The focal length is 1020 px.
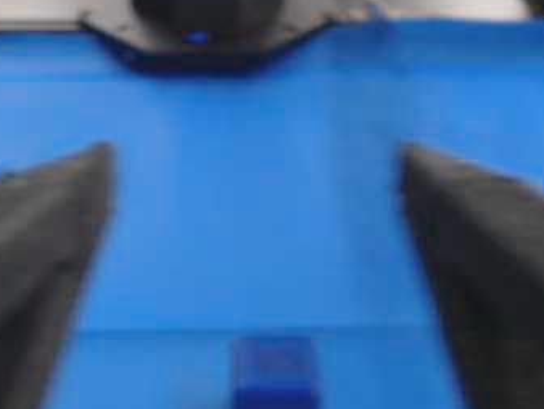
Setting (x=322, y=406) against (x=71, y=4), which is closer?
(x=322, y=406)

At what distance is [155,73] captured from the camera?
75.2 cm

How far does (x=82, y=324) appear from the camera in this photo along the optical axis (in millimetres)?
553

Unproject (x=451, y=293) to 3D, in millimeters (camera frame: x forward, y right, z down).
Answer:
(144, 25, 12)

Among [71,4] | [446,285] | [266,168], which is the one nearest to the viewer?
[446,285]

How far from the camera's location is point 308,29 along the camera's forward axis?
0.77 metres

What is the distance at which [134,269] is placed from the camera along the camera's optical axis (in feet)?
1.94

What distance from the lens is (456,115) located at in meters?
0.72

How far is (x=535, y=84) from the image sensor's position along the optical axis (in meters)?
0.76

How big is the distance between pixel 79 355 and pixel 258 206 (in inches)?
6.17

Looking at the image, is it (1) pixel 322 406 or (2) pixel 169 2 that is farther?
(2) pixel 169 2

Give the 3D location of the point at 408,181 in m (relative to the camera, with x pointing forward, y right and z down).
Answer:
(0.160, 0.021, -0.004)

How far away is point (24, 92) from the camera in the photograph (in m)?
0.73

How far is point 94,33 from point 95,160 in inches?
25.42

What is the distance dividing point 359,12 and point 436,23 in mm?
81

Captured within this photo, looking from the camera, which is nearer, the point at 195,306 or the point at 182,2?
the point at 195,306

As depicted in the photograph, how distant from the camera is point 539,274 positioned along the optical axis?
10.4 cm

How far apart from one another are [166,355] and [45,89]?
0.28 metres

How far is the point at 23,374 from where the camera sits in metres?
0.13

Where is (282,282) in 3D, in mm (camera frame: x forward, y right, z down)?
(585, 6, 44)

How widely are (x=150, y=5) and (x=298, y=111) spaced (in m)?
0.15

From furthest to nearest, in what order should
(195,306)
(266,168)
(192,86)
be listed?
(192,86) > (266,168) > (195,306)
